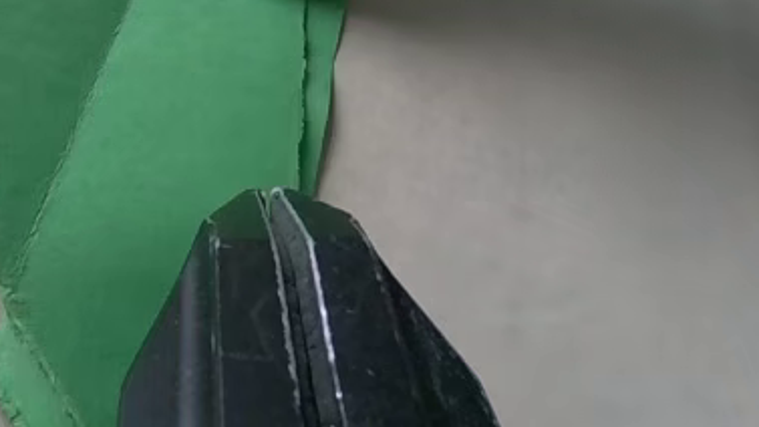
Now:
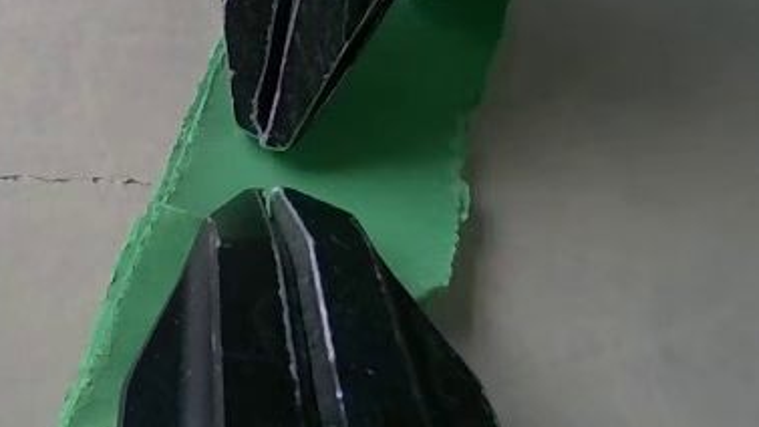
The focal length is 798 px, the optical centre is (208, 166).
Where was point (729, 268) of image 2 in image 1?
[580, 281]
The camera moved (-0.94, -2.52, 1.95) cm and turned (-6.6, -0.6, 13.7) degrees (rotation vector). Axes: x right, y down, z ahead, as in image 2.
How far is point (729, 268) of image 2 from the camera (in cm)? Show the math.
Match in image 1: (580, 281)
Lens distortion: too large to triangulate
Depth by eye ≈ 10.9 cm
